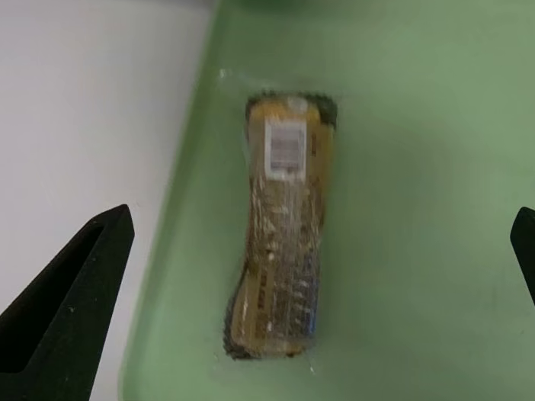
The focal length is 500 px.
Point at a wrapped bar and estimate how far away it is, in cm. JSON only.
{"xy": [282, 228], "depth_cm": 20.3}
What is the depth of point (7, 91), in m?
0.291
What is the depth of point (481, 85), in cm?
21.4
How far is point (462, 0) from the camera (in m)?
0.216
